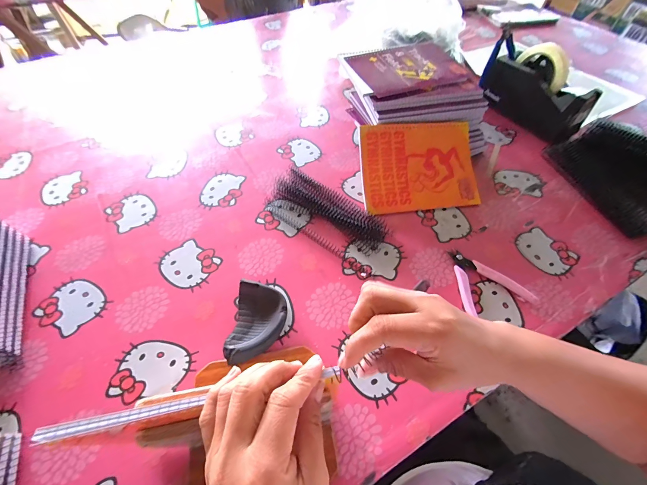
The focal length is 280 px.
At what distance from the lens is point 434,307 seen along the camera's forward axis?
7.33 inches

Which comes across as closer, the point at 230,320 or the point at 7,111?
the point at 230,320

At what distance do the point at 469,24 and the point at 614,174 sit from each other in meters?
0.769

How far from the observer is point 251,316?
14.40 inches

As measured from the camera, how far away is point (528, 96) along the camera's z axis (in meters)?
0.592

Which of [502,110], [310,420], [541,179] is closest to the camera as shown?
[310,420]

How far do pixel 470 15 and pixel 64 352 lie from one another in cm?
142.5

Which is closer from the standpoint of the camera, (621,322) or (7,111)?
(7,111)

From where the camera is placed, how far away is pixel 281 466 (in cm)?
14.8

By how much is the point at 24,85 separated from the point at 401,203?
1010 millimetres

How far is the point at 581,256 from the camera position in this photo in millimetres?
430

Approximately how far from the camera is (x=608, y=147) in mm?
530

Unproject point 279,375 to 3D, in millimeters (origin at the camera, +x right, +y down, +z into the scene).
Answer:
(-28, 86, 184)

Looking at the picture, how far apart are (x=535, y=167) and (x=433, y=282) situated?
350 millimetres

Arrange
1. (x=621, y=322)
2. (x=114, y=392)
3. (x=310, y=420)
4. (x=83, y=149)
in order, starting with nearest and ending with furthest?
(x=310, y=420)
(x=114, y=392)
(x=83, y=149)
(x=621, y=322)

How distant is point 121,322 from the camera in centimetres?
37.5

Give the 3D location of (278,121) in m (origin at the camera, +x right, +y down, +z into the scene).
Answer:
(-0.099, -0.268, 0.628)

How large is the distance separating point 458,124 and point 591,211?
26.7 cm

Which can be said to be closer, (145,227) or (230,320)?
(230,320)

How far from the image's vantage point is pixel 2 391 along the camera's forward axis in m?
0.332

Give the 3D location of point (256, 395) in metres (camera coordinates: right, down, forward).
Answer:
(-0.039, 0.089, 0.166)

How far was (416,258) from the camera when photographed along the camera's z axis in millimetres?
431

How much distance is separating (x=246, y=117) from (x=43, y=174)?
398 mm
